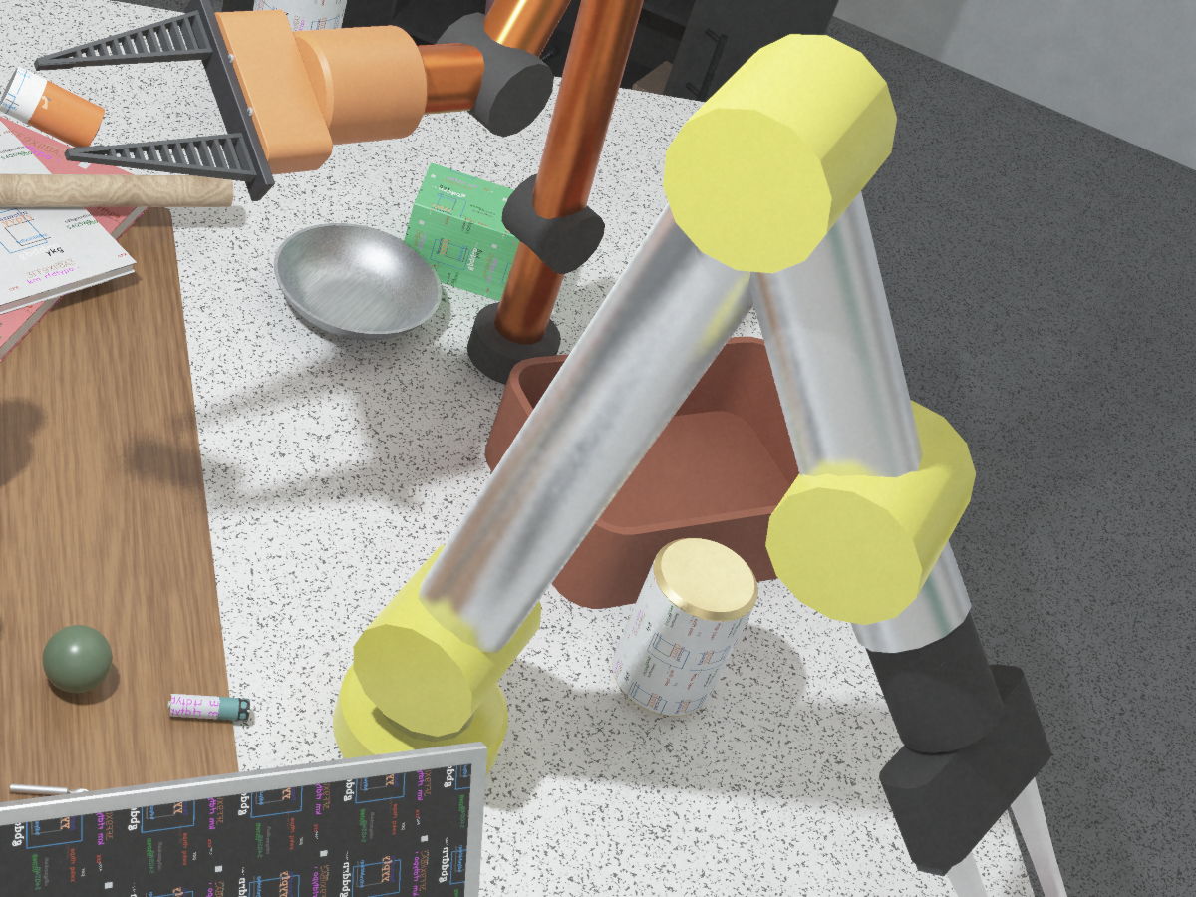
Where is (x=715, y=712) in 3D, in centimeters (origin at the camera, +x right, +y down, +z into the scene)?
(8.2, 18.5, 140.7)

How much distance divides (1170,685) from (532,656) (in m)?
1.717

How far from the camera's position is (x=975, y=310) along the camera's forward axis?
3.415 metres

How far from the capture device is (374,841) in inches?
42.27

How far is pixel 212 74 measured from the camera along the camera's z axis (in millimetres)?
1149

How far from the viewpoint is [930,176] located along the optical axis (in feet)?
12.101

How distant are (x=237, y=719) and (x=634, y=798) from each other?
267 millimetres

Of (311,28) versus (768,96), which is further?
(311,28)

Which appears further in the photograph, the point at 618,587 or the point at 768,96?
the point at 618,587

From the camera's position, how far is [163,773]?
124.2 cm

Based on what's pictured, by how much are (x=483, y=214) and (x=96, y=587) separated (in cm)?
48.0

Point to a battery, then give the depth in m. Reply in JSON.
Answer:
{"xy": [51, 109], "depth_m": 1.066}

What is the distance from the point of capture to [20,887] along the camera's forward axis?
993mm

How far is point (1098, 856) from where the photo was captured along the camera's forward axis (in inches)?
102.08

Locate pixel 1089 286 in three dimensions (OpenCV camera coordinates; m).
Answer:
(0.877, -0.289, 3.569)

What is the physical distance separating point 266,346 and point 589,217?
273mm

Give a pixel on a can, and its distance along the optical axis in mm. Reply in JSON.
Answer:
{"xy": [684, 626], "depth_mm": 1328}

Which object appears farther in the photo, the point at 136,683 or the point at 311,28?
the point at 311,28

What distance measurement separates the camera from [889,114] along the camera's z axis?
3.189 ft
